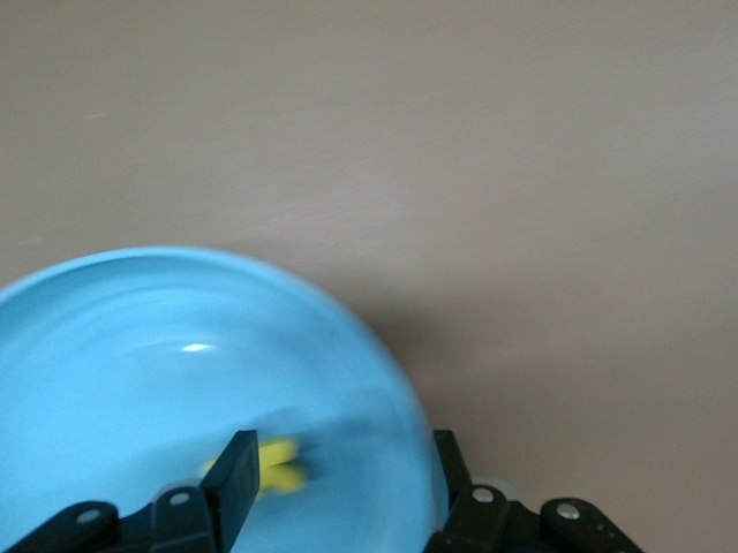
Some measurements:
How far sideways must you move the gripper to be aligned with the yellow letter located at (275, 468)?
29 mm left.
Say the move that gets the fingers lined up with the blue plate located at (138, 380).
84 mm left; 21 mm up.
Please tell me if, in the camera image, the end effector must shift up or down to be aimed at the yellow letter located at (275, 468).
Down.
How far in front of the tool tip does the blue plate located at (138, 380) sit along the gripper's pointing direction, ignoring sideways offset?
Approx. 16 mm.
Distance of the yellow letter located at (275, 468) from the lens?
Approx. 181 mm.
